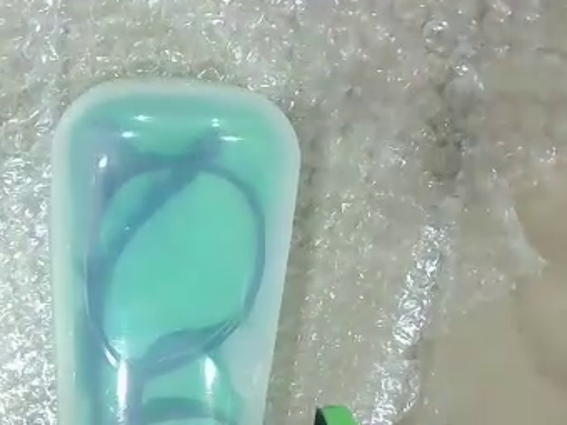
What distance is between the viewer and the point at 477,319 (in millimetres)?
167

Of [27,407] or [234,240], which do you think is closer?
[234,240]

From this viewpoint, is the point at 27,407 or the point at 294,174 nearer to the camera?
the point at 294,174

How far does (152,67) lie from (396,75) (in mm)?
65

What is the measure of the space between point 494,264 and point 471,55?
0.184 feet

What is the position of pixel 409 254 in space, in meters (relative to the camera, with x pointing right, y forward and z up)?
(0.038, 0.180, -0.012)

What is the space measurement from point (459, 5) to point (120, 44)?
90 millimetres

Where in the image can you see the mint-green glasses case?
(170, 322)

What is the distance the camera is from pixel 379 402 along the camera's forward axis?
20.0 cm

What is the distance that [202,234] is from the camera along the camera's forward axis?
14.9 cm

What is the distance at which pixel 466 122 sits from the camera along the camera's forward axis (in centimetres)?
16.2

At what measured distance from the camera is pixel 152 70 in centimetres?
15.2

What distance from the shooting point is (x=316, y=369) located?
0.632 feet

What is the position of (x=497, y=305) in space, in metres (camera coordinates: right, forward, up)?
(0.060, 0.159, -0.024)

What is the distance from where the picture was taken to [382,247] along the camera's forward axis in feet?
0.588

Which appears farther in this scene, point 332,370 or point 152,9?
point 332,370

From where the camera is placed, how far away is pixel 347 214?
6.89 inches
